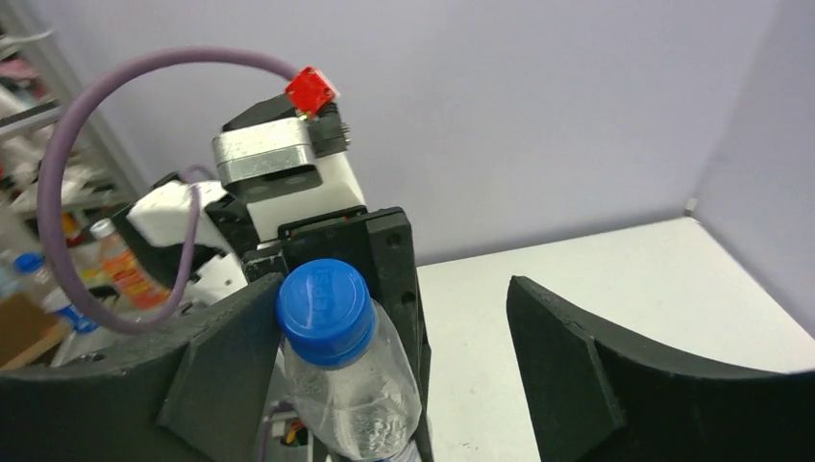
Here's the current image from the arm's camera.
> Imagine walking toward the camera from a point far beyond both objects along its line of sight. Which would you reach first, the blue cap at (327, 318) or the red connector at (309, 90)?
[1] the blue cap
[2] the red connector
2
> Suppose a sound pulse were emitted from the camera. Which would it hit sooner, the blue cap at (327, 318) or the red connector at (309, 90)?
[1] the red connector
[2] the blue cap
2
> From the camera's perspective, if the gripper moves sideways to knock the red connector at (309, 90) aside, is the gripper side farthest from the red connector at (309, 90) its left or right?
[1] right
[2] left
1
